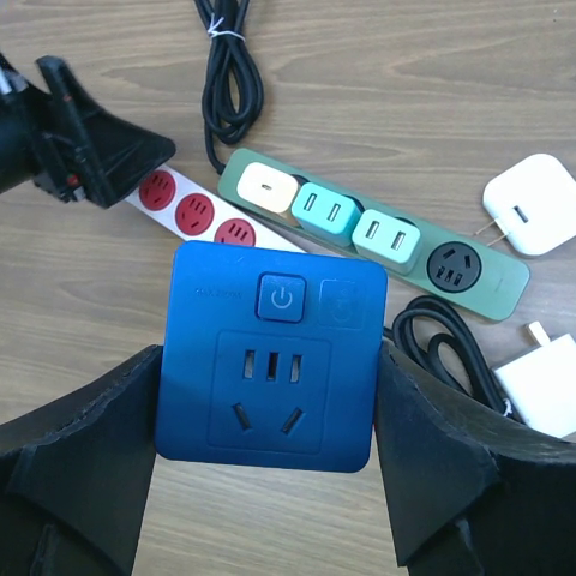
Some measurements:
Measured across, the blue square plug adapter at pixel x=271, y=348 comes to 6 centimeters.
The distance between the camera and the blue square plug adapter at pixel x=271, y=348 comes out to 13 centimeters.
The camera sees the green power strip at pixel x=492, y=297 at a depth of 33 centimeters.
